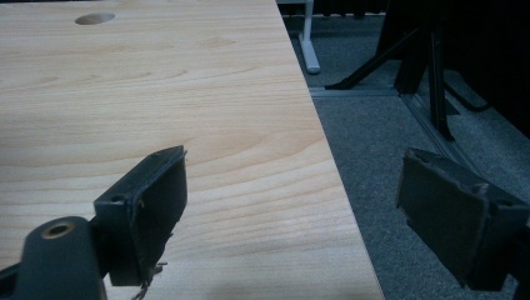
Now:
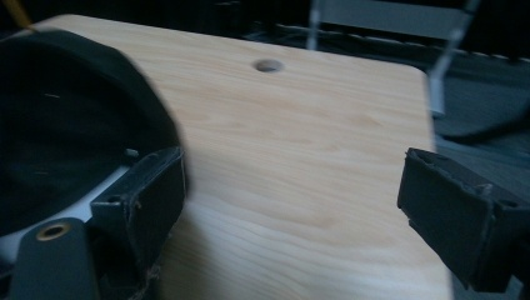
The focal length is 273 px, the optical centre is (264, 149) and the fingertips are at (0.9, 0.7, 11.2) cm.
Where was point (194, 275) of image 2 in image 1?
out of view
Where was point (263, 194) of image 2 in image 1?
[88, 141]
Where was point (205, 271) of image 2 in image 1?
out of view
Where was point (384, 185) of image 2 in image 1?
[246, 90]
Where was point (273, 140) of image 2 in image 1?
[101, 83]
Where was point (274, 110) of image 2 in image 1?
[103, 55]
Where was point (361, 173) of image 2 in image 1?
[218, 86]
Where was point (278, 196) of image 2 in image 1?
[111, 137]
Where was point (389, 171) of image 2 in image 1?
[249, 77]
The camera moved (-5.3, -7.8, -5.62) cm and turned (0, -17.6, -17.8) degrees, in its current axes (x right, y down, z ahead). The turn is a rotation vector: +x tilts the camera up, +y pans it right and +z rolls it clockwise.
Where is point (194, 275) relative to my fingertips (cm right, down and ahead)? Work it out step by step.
Match in image 1: out of view, so can't triangulate
Depth by eye ≈ 21.2 cm
Right of the camera = (x - centre x) * depth / focal length = (194 - 264) * 21.2 / 273 = -5.4 cm
Down from the camera = (y - centre y) * depth / focal length = (275 - 149) * 21.2 / 273 = 9.8 cm
Offset = (right, down, depth) - fingertips = (-5.4, 9.8, 21.2) - (0.9, 0.7, 11.2) = (-6.3, 9.1, 10.0) cm
Is that point where the fingertips would close? no
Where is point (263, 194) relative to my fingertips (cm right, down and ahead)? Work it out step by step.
Match in image 1: (88, 141)
Lens distortion: small
With the camera's turn undone = (88, 141) rotated by (0, 17.6, 17.8) degrees = (198, 107)
Shift in y = 107 - 194 = -87 px
Pixels from centre = 107 - 149 = -42 px
Depth = (focal length * move down - pixels from centre * move ahead) / shift = (273 * (-7.8) - (-42) * (-5.62)) / (-87) = (-2129.4 - 236.04) / (-87) = -2365.44 / (-87) = 27.2 cm
Right of the camera = (x - centre x) * depth / focal length = (263 - 264) * 27.2 / 273 = -0.1 cm
Down from the camera = (y - centre y) * depth / focal length = (194 - 149) * 27.2 / 273 = 4.5 cm
Offset = (right, down, depth) - fingertips = (-0.1, 4.5, 27.2) - (0.9, 0.7, 11.2) = (-1.0, 3.8, 16.0) cm
Is that point where the fingertips would close? no
